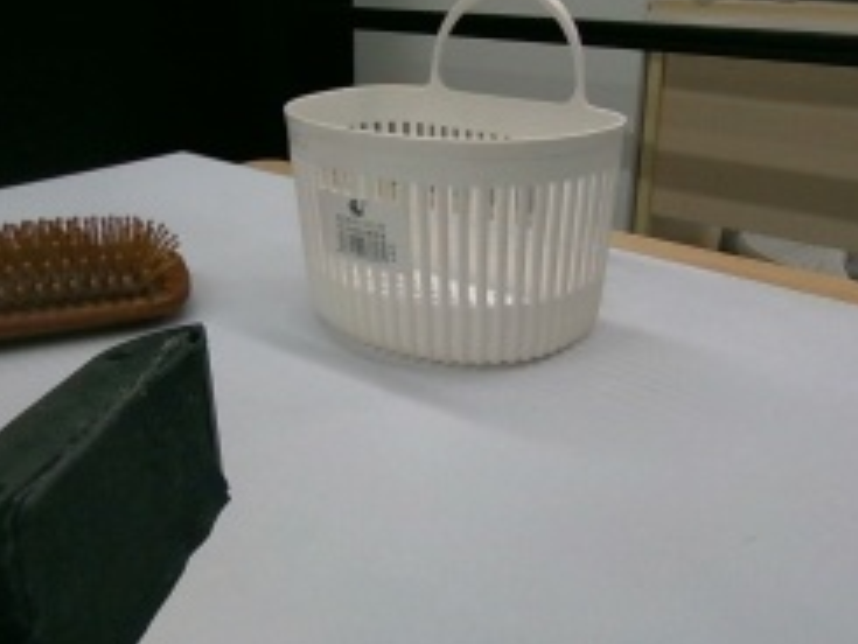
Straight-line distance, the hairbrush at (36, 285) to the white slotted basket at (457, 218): 7.5 inches.
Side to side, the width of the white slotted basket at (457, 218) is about 5.6 inches.
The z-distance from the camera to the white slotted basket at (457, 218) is 11.8 inches.
